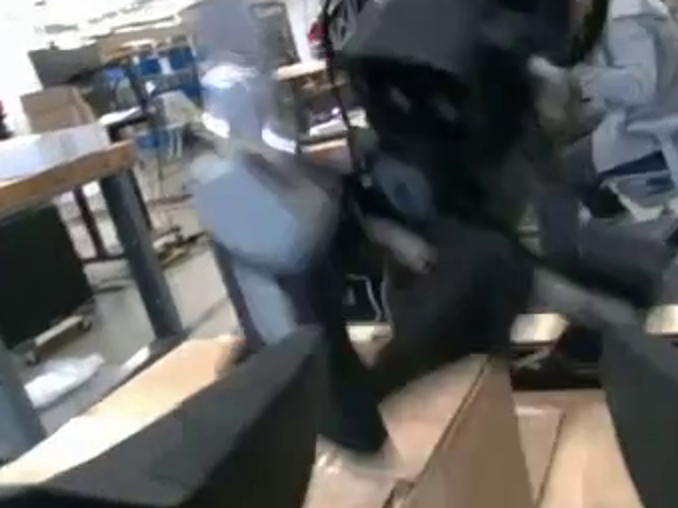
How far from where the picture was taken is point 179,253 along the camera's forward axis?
4.296 meters

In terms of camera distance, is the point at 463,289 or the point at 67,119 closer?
the point at 463,289

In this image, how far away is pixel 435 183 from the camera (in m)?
0.233

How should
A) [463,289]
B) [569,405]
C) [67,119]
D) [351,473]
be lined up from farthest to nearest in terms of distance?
[67,119] → [569,405] → [351,473] → [463,289]

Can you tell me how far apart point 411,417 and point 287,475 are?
13.22 inches

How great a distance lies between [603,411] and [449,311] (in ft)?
1.613

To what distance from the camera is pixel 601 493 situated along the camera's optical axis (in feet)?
1.727

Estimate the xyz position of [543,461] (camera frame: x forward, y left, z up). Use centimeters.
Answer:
(58.5, -18.9, -19.2)

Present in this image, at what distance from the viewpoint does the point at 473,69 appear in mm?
208

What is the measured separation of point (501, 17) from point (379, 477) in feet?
0.810

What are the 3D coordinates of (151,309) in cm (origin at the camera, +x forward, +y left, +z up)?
(206.4, 56.8, -16.8)

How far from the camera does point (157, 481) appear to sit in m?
0.060

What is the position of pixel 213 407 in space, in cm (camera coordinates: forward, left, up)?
(7.4, 1.4, -1.7)

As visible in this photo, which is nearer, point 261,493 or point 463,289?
point 261,493

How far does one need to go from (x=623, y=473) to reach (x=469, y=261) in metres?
0.423

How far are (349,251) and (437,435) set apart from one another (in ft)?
0.570

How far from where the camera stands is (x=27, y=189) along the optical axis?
1.668 meters

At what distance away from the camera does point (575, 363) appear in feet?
2.184

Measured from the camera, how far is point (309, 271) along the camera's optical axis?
233 millimetres

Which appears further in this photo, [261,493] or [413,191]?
[413,191]

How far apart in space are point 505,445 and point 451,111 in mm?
316

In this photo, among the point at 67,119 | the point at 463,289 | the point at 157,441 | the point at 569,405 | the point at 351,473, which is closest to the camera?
the point at 157,441

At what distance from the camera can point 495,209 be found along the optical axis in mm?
231
